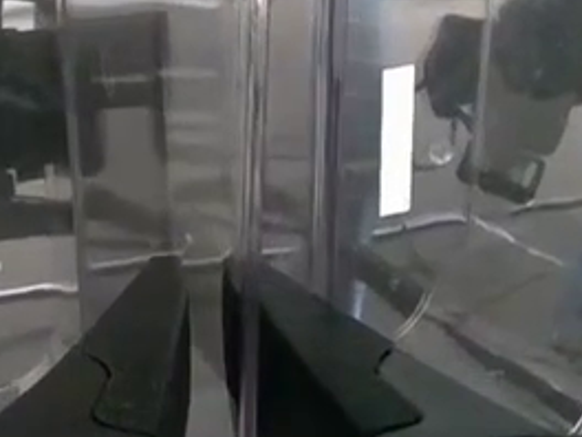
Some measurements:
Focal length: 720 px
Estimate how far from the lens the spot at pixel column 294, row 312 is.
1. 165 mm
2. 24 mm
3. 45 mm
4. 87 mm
4
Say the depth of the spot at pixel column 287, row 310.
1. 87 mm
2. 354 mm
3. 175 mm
1
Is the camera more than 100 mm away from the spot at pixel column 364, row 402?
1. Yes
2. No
2
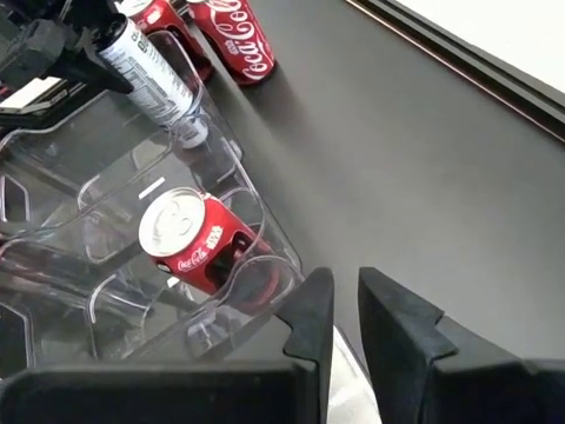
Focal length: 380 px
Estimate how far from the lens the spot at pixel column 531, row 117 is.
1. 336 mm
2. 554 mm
1
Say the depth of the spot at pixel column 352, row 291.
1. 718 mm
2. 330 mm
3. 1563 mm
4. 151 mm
2
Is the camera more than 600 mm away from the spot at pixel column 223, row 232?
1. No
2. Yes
1
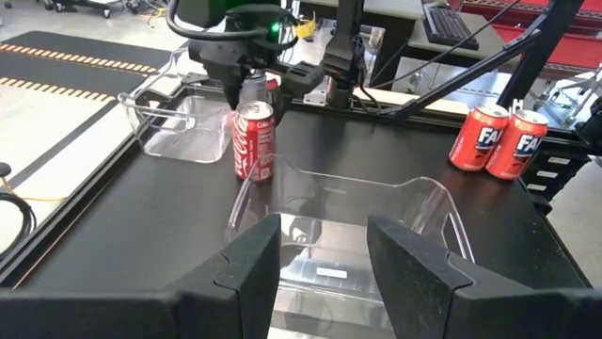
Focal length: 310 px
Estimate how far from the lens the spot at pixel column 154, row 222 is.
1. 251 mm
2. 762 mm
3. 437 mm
3
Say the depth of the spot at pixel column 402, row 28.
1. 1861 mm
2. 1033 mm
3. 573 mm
2
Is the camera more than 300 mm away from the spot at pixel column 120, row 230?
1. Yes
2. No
1
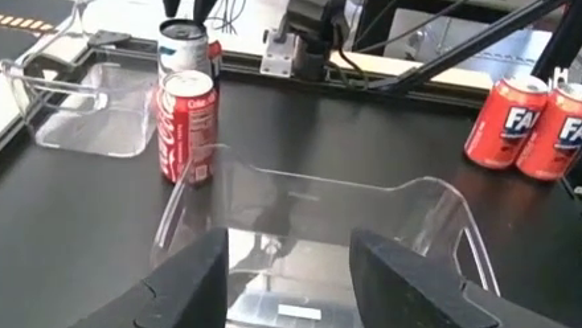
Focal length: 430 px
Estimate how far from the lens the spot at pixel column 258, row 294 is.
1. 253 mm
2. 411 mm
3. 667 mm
2
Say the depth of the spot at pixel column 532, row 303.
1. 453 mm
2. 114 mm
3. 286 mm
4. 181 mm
1
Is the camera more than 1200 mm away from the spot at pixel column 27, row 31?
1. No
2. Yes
2
